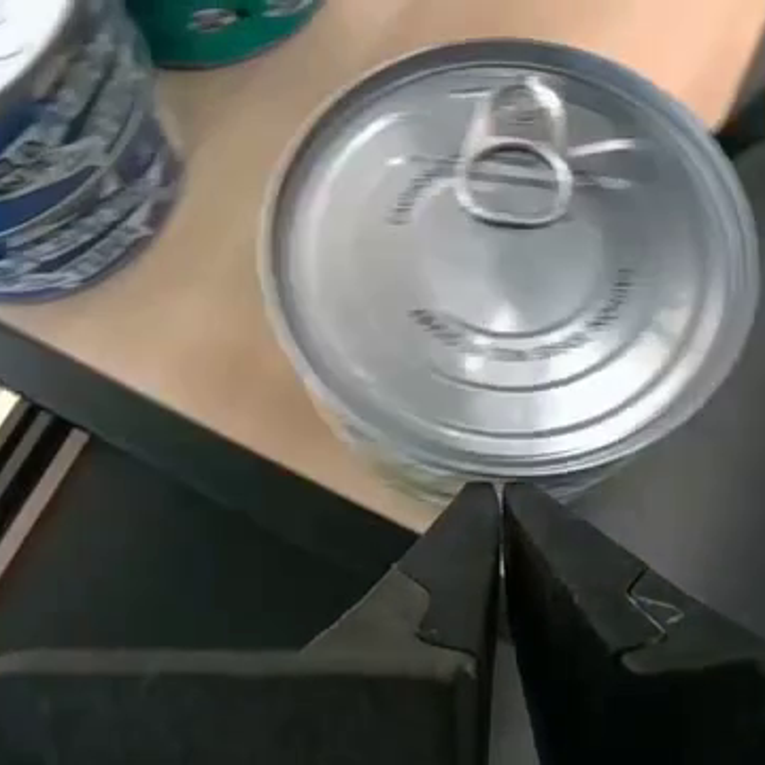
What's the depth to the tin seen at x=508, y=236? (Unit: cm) 12.2 centimetres
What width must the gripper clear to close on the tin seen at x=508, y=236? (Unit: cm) 8.5 centimetres
